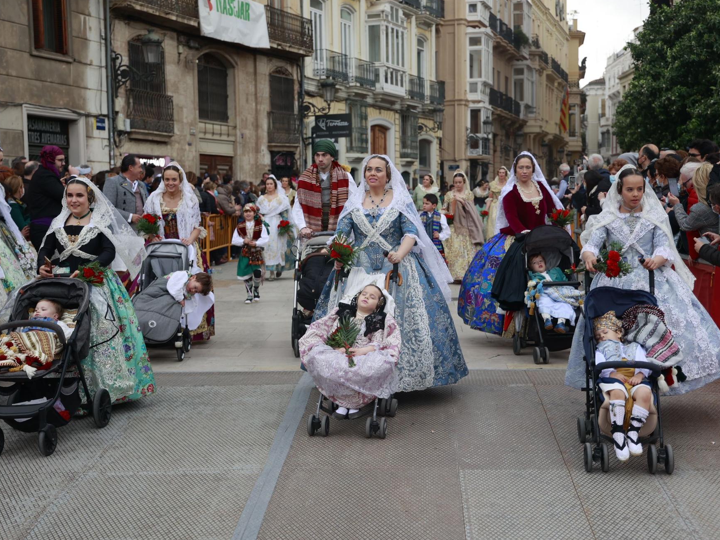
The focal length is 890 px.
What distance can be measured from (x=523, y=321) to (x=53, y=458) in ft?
15.2

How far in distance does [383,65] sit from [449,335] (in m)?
28.6

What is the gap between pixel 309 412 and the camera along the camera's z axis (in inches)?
258

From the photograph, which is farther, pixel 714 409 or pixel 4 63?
pixel 4 63

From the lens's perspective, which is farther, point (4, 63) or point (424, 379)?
point (4, 63)

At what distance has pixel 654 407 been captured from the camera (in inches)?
199

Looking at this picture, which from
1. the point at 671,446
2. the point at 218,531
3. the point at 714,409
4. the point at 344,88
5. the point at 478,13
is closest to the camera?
the point at 218,531

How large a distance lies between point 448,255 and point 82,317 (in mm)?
9672

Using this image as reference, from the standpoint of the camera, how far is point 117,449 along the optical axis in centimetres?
578

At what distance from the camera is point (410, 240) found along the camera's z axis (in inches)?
258

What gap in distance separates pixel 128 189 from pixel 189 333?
218 centimetres

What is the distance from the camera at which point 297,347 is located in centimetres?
865

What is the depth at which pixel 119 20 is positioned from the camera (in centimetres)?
1976

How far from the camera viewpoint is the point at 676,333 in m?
5.64

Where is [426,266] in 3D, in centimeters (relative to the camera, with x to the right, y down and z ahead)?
(51, -3, 689)

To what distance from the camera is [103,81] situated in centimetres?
1907

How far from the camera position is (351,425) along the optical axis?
20.2 feet

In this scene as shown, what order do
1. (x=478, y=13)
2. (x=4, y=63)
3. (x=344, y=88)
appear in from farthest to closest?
(x=478, y=13)
(x=344, y=88)
(x=4, y=63)

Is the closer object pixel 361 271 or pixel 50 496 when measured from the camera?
pixel 50 496

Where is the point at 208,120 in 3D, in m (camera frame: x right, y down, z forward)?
(-4.05, -4.01, 23.73)

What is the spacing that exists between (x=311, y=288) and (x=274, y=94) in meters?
19.0

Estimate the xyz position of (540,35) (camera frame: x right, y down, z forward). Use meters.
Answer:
(12.40, -16.10, 60.98)

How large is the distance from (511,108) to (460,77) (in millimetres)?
7626
